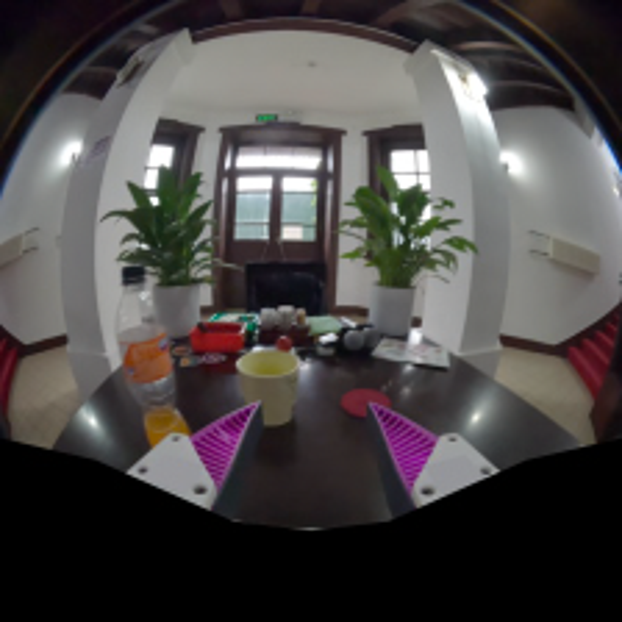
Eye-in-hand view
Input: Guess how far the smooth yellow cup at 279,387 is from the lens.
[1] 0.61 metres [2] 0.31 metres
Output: 2
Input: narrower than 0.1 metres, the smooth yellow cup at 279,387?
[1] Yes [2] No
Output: 1
